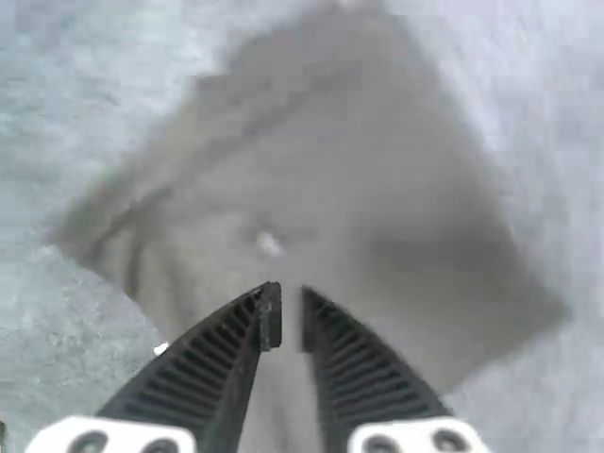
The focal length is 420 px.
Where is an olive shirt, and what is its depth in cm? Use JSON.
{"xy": [359, 189], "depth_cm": 19.1}
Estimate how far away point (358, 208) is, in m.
0.192
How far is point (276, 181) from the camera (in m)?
0.189
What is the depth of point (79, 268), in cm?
19.6
